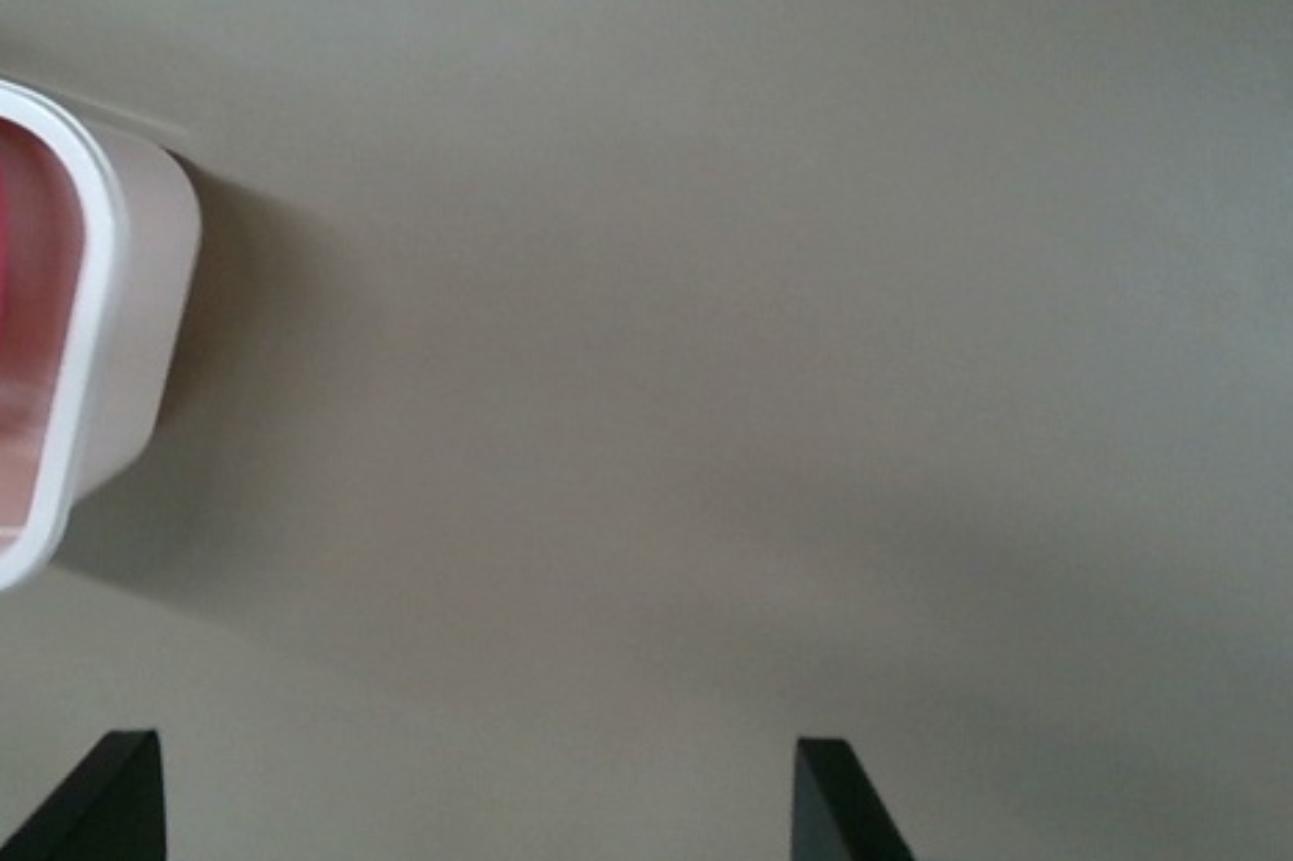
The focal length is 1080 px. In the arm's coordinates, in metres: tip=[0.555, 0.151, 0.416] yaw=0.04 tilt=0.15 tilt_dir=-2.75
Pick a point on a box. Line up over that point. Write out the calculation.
Box: pixel (125, 300)
Going straight down, the gripper lands at: (640, 357)
Offset right in the picture ~ -0.227 m
Offset up in the picture ~ 0.042 m
Picture right, in the arm's axes = (cos(yaw), sin(yaw)) = (cos(0.04), sin(0.04)) = (0.999, 0.040)
Picture up, in the arm's axes = (-sin(yaw), cos(yaw)) = (-0.040, 0.999)
Move = offset right * picture right + offset up * picture up = -0.227 * (0.999, 0.040) + 0.042 * (-0.040, 0.999) = (-0.228, 0.033) m
Target = tip + move = (0.555, 0.151) + (-0.228, 0.033) = (0.327, 0.184) m
Length of the move = sqrt((-0.228)**2 + 0.033**2) = 0.230 m
Lined up to begin with (within 0.02 m)? 0.230 >= 0.02, so no
